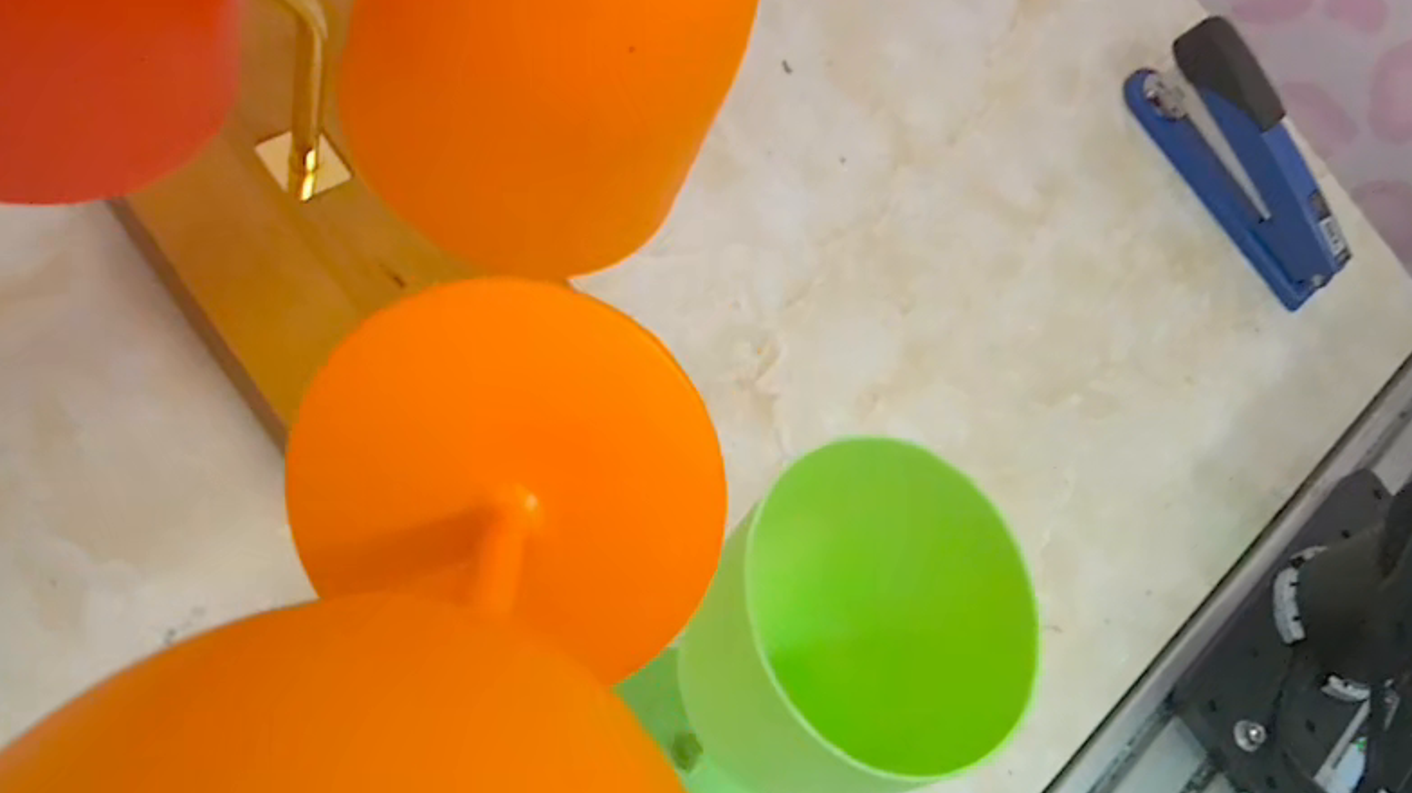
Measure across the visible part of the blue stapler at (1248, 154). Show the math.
Real size ≈ 13.8 cm
Edges: (1174, 58), (1338, 269)
Size in pixels = √((1338 − 1174)² + (269 − 58)²) = 267 px
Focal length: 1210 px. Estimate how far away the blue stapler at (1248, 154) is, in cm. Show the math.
Depth = focal length × real size ÷ size in pixels = 1210 × 13.8 ÷ 267 = 62.5 cm
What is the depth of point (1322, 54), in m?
0.772
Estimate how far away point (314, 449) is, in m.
0.143
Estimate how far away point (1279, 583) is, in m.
0.569
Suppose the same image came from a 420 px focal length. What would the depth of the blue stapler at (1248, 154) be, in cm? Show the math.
Depth = focal length × real size ÷ size in pixels = 420 × 13.8 ÷ 267 = 21.7 cm
